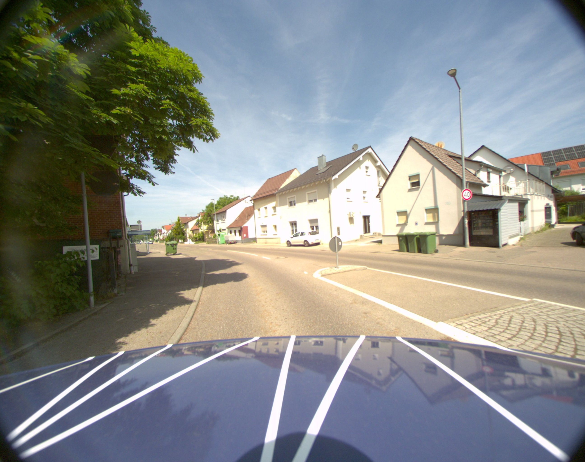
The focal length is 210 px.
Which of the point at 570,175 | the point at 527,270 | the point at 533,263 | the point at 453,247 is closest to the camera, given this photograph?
the point at 527,270

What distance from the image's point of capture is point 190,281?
7.91m

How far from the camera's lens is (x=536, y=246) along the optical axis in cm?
1029

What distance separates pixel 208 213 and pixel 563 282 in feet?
167

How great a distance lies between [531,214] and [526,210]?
98 cm

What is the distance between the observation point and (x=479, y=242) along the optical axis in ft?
34.7

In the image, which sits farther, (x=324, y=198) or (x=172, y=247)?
(x=172, y=247)

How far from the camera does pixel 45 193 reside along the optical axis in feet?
12.3

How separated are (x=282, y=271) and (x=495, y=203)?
11.3 m

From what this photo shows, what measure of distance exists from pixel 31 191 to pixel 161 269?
371 inches

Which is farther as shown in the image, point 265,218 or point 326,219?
point 265,218

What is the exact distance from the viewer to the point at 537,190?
1436cm

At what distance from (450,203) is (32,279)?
1645 cm

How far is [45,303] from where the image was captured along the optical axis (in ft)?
12.8

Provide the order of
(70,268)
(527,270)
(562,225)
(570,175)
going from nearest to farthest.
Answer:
(70,268)
(527,270)
(562,225)
(570,175)

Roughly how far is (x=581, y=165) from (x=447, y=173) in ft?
120

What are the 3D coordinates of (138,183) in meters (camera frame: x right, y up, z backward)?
(-3.99, 1.27, -5.30)

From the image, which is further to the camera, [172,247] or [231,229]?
[231,229]

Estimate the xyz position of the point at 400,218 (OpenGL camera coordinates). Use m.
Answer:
(7.61, 1.03, -14.57)

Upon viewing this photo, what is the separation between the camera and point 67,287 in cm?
436

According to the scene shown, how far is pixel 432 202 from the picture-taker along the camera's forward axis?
12.7 metres

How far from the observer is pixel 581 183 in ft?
94.6

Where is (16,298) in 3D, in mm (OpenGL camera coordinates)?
(-5071, -1197, -3759)
